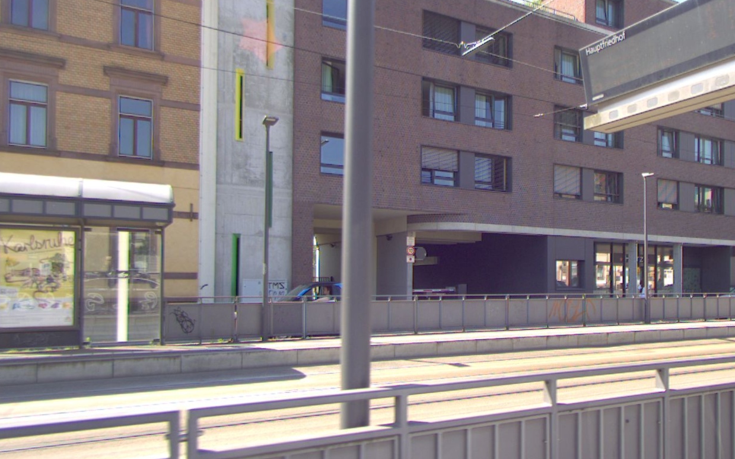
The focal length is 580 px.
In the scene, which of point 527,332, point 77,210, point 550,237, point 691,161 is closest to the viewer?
point 77,210

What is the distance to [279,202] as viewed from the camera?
23.7 metres

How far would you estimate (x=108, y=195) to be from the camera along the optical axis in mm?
10537

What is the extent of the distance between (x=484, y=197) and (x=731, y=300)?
1136 centimetres

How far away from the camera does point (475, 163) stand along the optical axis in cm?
2759

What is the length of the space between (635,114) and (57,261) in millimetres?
10765

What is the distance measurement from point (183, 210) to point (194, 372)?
12927mm

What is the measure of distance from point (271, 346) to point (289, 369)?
79cm

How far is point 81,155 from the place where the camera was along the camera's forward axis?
21054mm

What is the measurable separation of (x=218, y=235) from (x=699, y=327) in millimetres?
16776

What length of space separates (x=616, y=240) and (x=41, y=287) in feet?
98.0

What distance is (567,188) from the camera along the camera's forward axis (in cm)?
2935

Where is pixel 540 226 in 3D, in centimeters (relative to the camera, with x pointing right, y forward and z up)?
(861, 2834, 18)

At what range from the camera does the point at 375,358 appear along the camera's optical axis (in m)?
11.3

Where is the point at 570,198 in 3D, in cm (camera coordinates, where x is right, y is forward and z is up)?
(1046, 2919, 158)

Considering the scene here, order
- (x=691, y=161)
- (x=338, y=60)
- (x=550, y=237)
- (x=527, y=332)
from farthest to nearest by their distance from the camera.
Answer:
1. (x=691, y=161)
2. (x=550, y=237)
3. (x=527, y=332)
4. (x=338, y=60)

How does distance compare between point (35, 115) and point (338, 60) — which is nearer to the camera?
point (338, 60)

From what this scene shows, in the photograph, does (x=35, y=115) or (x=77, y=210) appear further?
(x=35, y=115)

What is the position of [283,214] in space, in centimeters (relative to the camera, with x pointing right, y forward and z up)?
(-322, 2370, 53)

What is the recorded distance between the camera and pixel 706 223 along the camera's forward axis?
33.4 meters

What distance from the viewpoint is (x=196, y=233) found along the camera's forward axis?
73.1ft

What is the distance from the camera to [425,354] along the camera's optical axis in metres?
11.7
